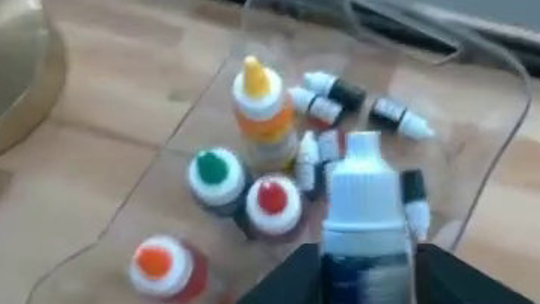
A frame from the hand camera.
**Question:** Find the distance between the white cap and the camera.
**Answer:** About 3.8 inches.

**Question:** Relative to the gripper's current aim, how far over and up or down is the white cap?
**Answer:** 0.2 inches to the left and 0.9 inches up.

**Question:** Relative to the hand, does the food coloring bottles fall on the left or right?
**Answer:** Left, as far as I can tell.

